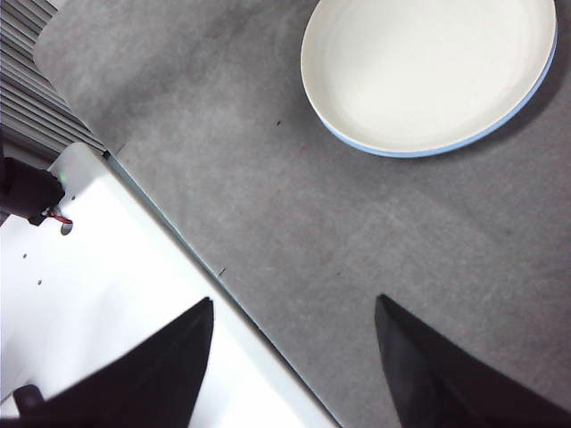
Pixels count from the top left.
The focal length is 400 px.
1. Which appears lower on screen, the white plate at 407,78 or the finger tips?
The finger tips.
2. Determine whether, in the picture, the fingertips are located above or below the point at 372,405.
Above.
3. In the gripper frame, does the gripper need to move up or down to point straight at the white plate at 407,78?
Up.
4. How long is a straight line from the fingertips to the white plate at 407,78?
29.2 cm.
